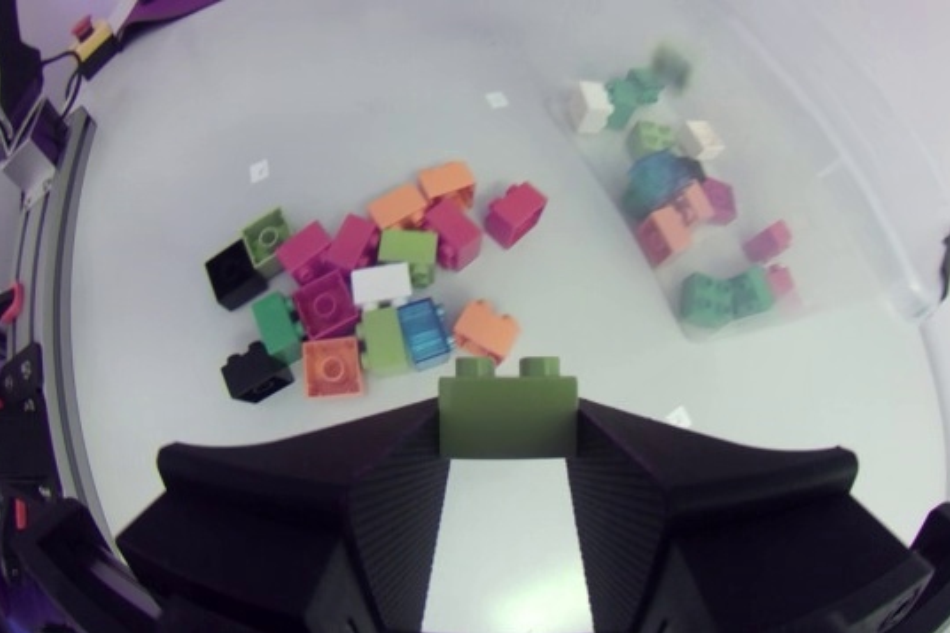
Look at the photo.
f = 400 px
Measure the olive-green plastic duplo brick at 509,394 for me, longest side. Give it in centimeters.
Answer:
3.3 centimetres
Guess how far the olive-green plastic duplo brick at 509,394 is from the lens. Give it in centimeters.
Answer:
9.2 centimetres
